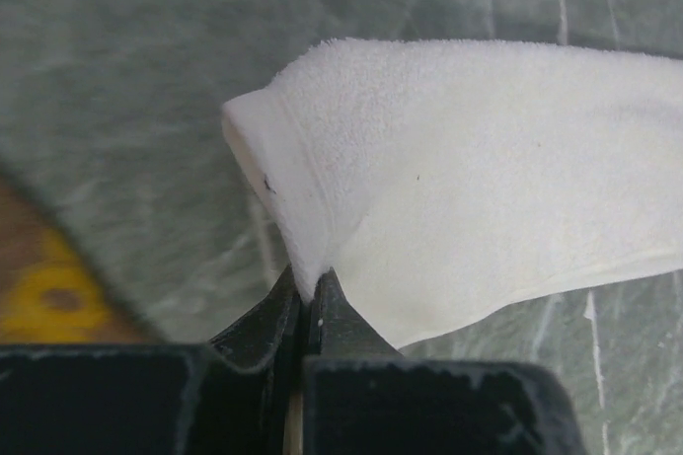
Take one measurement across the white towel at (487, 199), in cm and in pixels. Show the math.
True span ≈ 16.5 cm
Edges: (487, 41), (487, 315)
Apparent span = 315 − 41 = 274 px
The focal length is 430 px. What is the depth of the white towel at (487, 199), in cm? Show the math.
Depth = focal length × true span ÷ apparent span = 430 × 16.5 ÷ 274 = 25.9 cm
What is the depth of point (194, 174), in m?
0.211
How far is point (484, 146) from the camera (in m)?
0.252
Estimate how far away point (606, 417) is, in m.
0.334
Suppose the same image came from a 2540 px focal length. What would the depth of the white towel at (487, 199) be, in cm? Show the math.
Depth = focal length × true span ÷ apparent span = 2540 × 16.5 ÷ 274 = 153.0 cm
